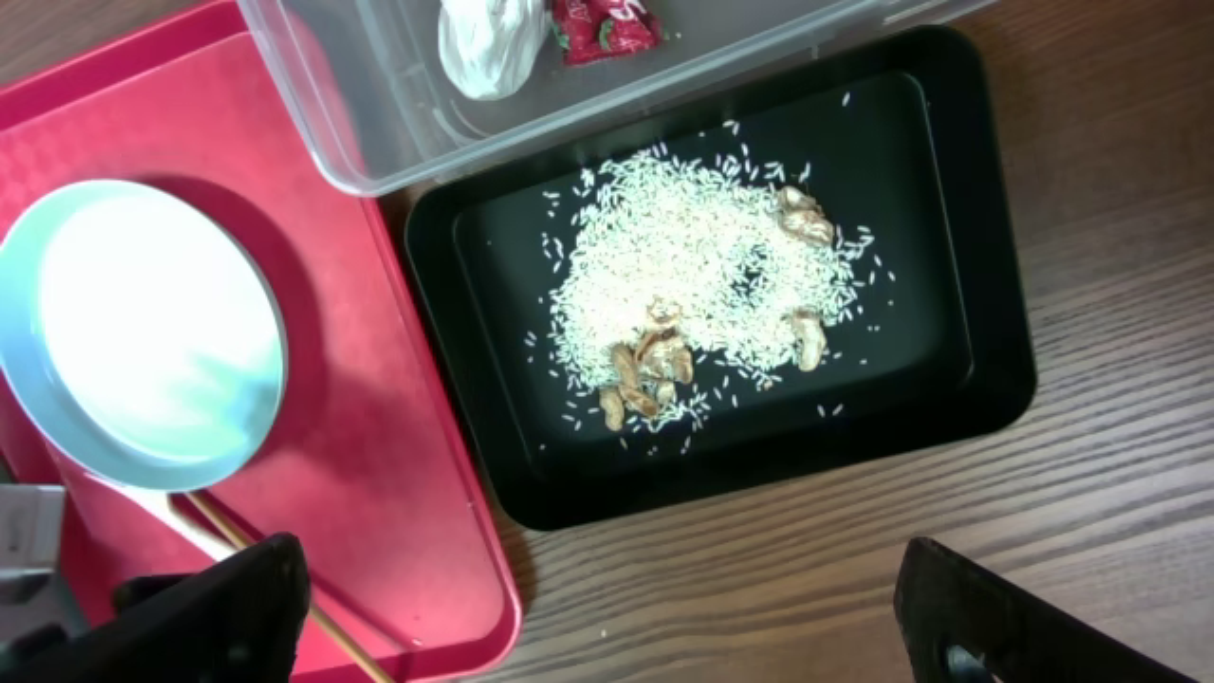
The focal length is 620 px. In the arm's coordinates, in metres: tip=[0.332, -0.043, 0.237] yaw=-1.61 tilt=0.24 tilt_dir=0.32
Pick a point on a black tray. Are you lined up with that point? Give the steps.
Black tray: pixel (900, 148)
Spot straight below the gripper: (642, 315)
Gap right in the picture ~ 0.124 m
Gap up in the picture ~ 0.086 m
Picture right, in the arm's axes = (cos(yaw), sin(yaw)) = (cos(-1.61), sin(-1.61)) = (-0.039, -0.999)
Picture up, in the arm's axes = (-sin(yaw), cos(yaw)) = (0.999, -0.039)
Move = gap right * picture right + gap up * picture up = 0.124 * (-0.039, -0.999) + 0.086 * (0.999, -0.039) = (0.081, -0.127) m
Goal = tip + move = (0.332, -0.043) + (0.081, -0.127) = (0.413, -0.170) m
Length of the move = sqrt(0.081**2 + (-0.127)**2) = 0.151 m
Lined up (within 0.02 m)? 0.151 >= 0.02, so no
